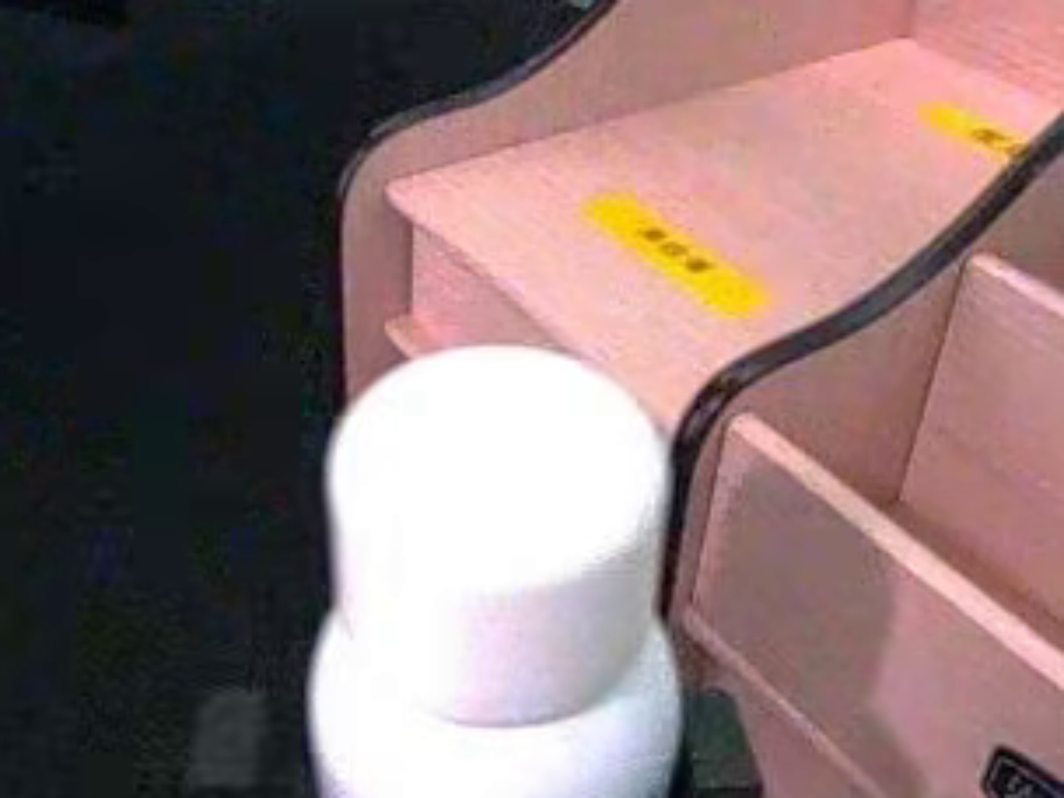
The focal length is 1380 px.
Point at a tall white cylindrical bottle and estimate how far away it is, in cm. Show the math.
Location: (495, 680)
Edge pixels: (308, 694), (672, 677)
Size in the image = √((672 − 308)² + (694 − 677)²) = 364 px
Real size ≈ 3.8 cm
Distance = focal length × real size ÷ size in the image = 1380 × 3.8 ÷ 364 = 14.4 cm
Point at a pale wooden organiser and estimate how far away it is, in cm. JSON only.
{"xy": [1055, 243], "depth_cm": 26.6}
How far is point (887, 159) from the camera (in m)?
0.331
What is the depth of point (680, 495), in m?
0.241
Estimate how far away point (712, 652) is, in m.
0.257
